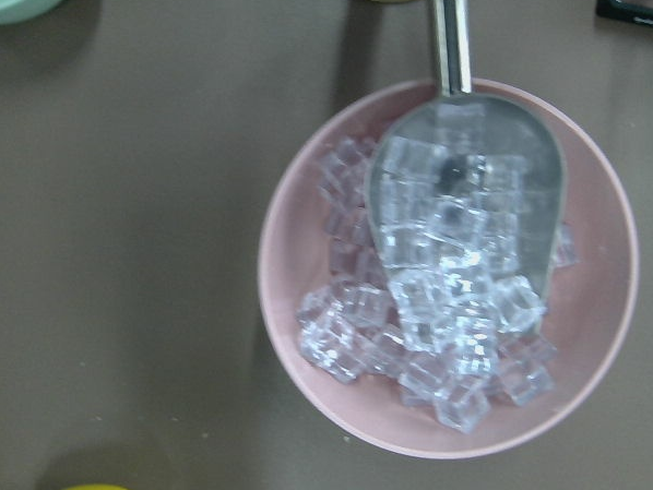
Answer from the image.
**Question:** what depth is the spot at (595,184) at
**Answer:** Approximately 0.279 m.

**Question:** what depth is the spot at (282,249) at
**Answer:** Approximately 0.285 m.

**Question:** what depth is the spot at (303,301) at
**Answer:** Approximately 0.312 m.

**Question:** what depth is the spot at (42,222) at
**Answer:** Approximately 0.348 m.

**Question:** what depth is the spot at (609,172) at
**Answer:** Approximately 0.267 m.

